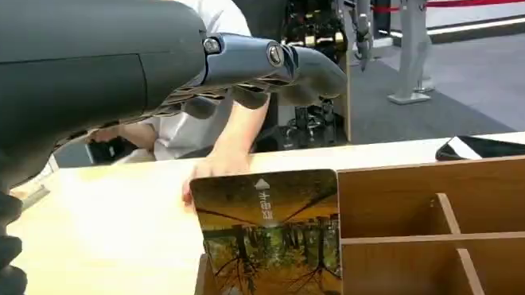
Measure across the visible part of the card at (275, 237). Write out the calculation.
Physical span ~ 5.0 cm
Endpoints: (203, 242), (338, 234)
Apparent span = sqrt((338 - 203)**2 + (242 - 234)**2) = 135 px
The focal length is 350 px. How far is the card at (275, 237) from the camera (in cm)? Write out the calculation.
Depth = focal length * physical span / apparent span = 350 * 5.0 / 135 = 13.0 cm
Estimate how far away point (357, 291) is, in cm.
13.5
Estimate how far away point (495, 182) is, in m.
0.14
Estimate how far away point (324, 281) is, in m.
0.13
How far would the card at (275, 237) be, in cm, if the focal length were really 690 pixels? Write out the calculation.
Depth = focal length * physical span / apparent span = 690 * 5.0 / 135 = 25.6 cm
